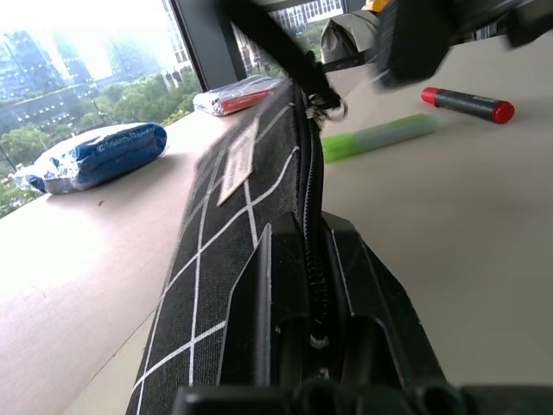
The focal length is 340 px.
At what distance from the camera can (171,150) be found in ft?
1.686

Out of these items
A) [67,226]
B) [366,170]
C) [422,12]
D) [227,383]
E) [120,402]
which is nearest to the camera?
[227,383]

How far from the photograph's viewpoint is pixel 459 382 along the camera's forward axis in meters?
0.118

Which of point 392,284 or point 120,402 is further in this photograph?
point 120,402

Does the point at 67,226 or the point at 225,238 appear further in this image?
the point at 67,226

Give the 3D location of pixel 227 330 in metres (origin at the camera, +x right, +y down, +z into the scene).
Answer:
(-0.009, 0.022, 0.062)

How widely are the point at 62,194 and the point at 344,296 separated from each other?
1.689 ft

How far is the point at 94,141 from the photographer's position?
1.410ft

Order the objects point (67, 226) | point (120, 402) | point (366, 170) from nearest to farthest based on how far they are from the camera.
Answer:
1. point (120, 402)
2. point (366, 170)
3. point (67, 226)

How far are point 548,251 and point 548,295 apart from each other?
2.9 cm

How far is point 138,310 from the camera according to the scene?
0.210 meters

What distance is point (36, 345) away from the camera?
0.682 feet

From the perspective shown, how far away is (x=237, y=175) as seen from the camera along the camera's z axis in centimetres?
16.9

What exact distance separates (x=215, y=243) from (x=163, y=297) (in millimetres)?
42

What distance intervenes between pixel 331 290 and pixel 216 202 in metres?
0.114

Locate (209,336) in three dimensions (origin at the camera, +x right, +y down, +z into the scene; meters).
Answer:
(-0.023, 0.043, 0.117)

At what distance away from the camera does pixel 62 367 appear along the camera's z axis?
18.6 cm

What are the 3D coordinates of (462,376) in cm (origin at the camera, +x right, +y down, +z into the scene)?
(6.6, 5.9, 12.0)

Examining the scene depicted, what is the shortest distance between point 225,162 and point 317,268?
0.134 meters

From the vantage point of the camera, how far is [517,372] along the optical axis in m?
0.117

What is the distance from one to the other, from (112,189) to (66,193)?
0.095 m

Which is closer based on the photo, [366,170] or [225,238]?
[225,238]

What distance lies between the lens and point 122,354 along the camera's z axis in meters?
0.183
